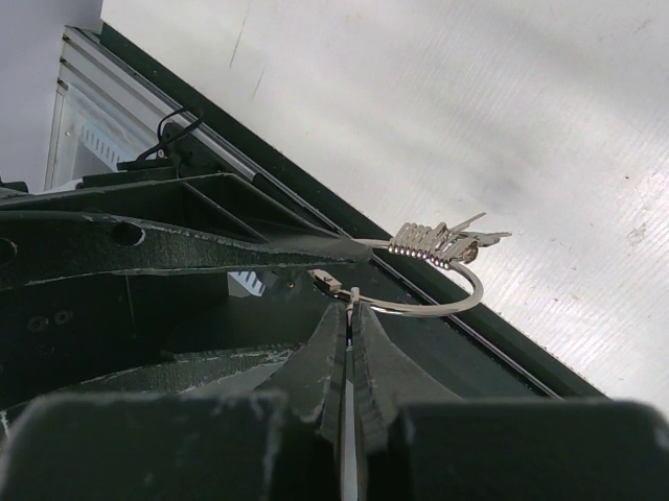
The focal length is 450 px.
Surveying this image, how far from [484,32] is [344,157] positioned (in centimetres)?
15.5

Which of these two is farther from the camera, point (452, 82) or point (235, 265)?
point (452, 82)

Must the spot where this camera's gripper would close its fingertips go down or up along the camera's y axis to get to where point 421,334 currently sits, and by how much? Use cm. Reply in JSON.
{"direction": "down", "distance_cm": 6.0}

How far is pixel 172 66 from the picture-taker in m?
0.51

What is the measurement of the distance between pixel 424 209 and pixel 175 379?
10.84 inches

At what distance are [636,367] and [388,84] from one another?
0.984 feet

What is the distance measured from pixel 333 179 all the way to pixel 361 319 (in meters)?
0.32

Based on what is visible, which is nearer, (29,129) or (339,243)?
(339,243)

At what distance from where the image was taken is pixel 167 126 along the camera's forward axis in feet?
1.72

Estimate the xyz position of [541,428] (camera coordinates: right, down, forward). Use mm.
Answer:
(15, 12, 31)

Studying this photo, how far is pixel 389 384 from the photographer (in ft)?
0.26

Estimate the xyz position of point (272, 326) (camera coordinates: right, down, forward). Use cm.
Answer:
(-2.5, 3.1, 18.3)

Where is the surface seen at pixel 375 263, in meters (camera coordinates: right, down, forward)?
(0.040, 0.013, 0.432)

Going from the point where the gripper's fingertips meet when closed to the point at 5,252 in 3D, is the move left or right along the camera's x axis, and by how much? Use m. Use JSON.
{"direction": "left", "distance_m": 0.099}

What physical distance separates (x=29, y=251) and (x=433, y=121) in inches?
12.15

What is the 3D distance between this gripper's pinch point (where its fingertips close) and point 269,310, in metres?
0.06

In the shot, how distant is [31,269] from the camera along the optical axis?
13.7cm

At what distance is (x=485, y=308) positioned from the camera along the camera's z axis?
0.38m

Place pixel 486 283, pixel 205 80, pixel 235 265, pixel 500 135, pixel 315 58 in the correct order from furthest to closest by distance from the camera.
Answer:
pixel 205 80
pixel 315 58
pixel 486 283
pixel 500 135
pixel 235 265

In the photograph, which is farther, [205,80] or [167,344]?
[205,80]

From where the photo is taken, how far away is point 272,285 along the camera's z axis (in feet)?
1.65

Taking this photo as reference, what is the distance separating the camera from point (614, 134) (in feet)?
1.00

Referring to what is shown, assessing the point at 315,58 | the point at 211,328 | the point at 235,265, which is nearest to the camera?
the point at 235,265

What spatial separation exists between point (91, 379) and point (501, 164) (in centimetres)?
30.8

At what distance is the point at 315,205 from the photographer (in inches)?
17.86

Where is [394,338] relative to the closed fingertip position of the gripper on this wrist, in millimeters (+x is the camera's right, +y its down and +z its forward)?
(54, 67, 288)

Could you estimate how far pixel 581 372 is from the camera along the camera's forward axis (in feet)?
1.16
